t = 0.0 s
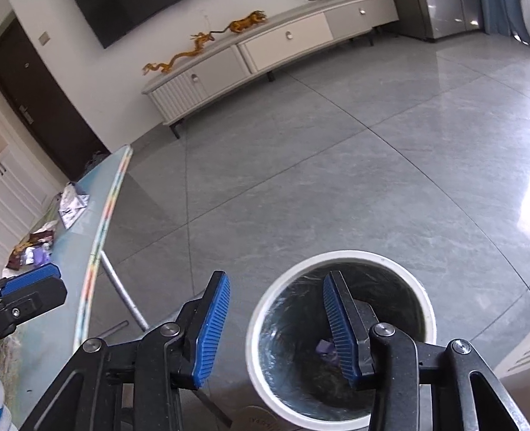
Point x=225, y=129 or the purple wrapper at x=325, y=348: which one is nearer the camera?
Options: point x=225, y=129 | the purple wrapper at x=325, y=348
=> the purple wrapper at x=325, y=348
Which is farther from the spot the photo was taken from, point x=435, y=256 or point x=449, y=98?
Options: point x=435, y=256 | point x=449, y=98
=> point x=449, y=98
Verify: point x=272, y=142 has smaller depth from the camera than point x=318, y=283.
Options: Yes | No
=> No
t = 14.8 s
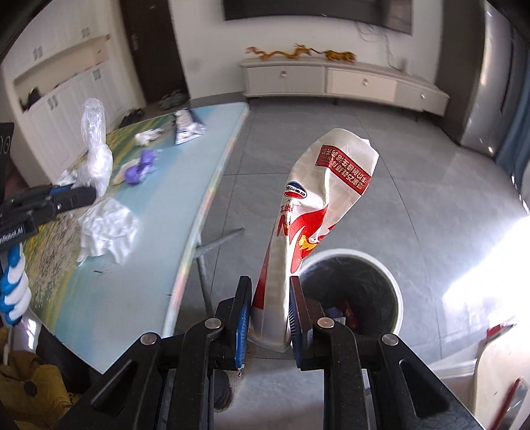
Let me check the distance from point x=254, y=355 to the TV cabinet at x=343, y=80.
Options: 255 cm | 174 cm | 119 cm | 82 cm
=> 174 cm
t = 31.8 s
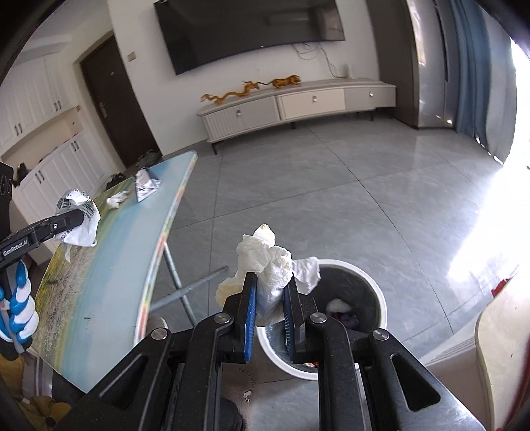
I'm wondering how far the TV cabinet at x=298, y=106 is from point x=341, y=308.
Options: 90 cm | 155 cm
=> 155 cm
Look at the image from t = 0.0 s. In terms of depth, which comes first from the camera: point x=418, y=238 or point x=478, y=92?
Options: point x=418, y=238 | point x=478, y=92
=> point x=418, y=238
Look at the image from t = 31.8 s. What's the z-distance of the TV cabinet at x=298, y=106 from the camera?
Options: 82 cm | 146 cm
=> 146 cm
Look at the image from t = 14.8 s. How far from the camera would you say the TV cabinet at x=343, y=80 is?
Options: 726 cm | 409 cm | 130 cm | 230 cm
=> 130 cm
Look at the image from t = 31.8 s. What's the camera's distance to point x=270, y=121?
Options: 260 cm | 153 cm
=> 153 cm
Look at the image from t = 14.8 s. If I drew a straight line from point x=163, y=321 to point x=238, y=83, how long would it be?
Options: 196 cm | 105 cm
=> 196 cm
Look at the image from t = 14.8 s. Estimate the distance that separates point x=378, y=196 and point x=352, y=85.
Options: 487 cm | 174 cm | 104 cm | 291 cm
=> 104 cm
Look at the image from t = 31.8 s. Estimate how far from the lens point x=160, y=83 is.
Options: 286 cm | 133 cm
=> 133 cm
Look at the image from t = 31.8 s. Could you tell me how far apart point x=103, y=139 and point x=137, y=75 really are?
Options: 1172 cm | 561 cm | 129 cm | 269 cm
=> 129 cm
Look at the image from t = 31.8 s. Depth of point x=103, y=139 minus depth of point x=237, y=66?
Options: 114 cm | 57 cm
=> 57 cm
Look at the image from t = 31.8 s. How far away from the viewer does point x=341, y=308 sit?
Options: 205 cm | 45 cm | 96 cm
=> 45 cm
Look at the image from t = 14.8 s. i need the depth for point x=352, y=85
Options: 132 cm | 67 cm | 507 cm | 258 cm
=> 132 cm
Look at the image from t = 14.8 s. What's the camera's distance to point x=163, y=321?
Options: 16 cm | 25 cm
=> 16 cm
